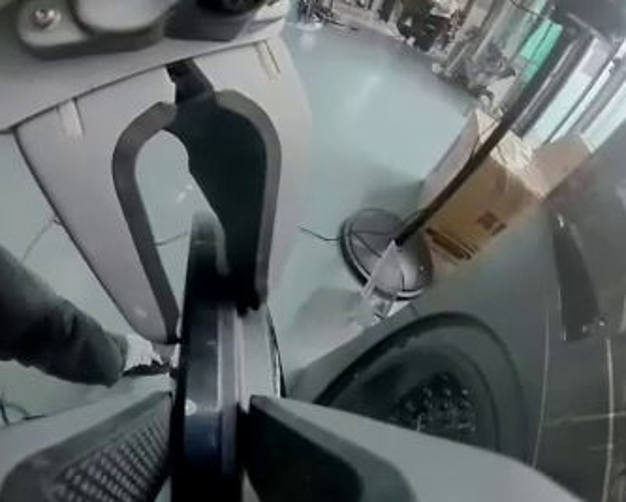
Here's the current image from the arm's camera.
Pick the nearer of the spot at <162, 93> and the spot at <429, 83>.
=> spot at <162, 93>
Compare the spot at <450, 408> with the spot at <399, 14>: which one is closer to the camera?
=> spot at <450, 408>
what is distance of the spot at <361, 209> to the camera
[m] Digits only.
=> 1.27
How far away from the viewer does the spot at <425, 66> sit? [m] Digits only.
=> 3.38
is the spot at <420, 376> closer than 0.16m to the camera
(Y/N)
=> N
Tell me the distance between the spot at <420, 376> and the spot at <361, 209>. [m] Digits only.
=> 0.97
